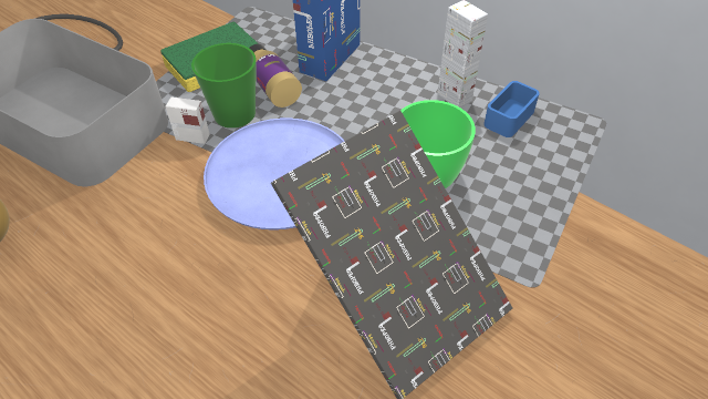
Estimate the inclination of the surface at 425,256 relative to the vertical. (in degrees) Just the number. 53
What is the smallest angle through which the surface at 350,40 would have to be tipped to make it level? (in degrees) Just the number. 90
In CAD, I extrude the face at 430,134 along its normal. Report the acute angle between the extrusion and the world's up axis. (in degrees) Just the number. 78
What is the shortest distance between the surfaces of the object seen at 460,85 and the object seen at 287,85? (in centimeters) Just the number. 17.5
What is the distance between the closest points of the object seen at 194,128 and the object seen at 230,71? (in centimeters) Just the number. 1.2
